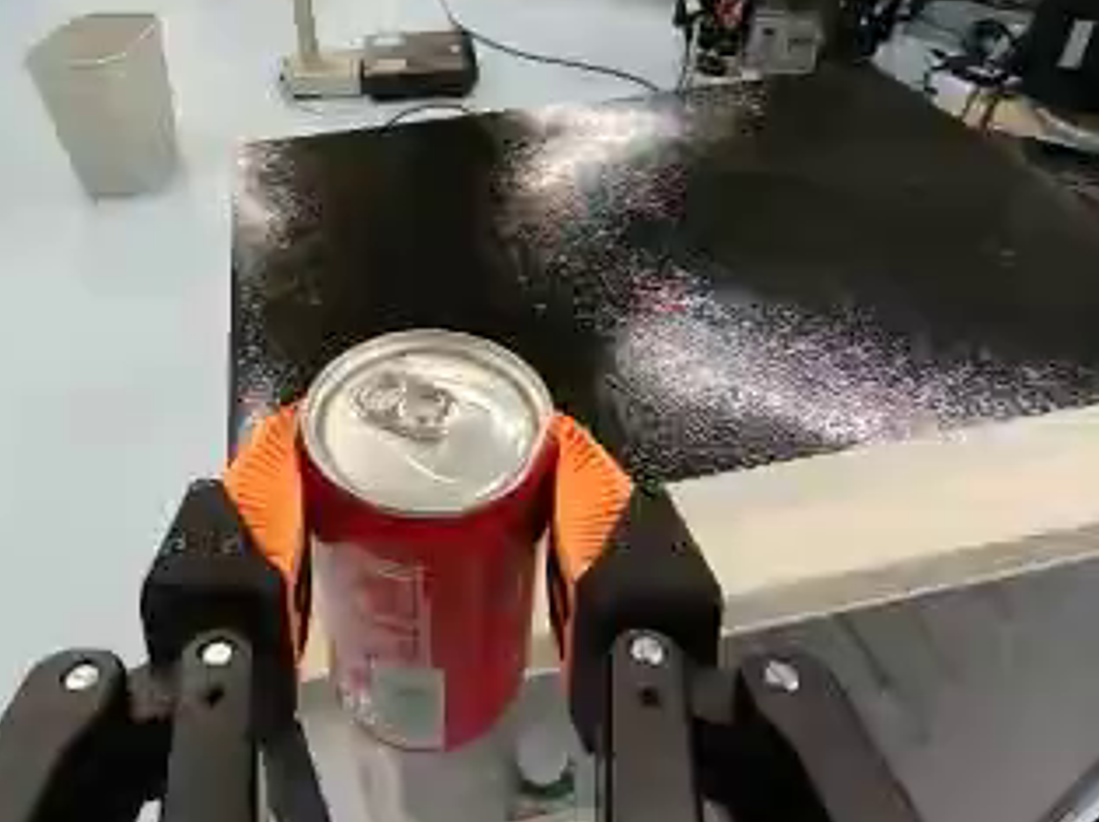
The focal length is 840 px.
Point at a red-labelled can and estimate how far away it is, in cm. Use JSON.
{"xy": [425, 431], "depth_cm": 17.9}
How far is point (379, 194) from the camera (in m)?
0.50
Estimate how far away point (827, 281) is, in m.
0.41
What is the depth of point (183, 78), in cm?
277.5
